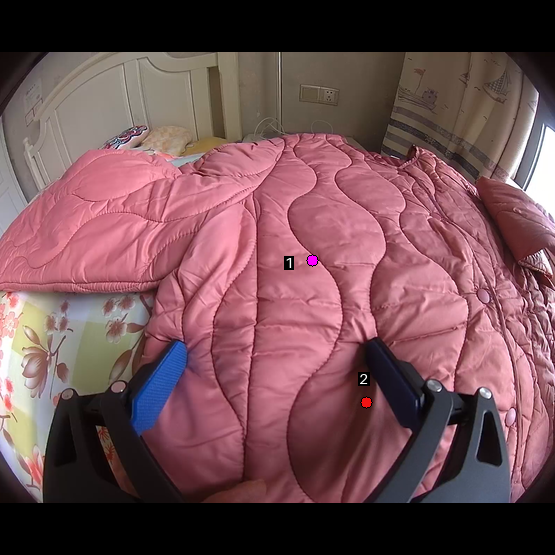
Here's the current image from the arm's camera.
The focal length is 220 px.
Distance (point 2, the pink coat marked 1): 3.2 in
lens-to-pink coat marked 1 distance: 4.9 in
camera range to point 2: 3.1 in
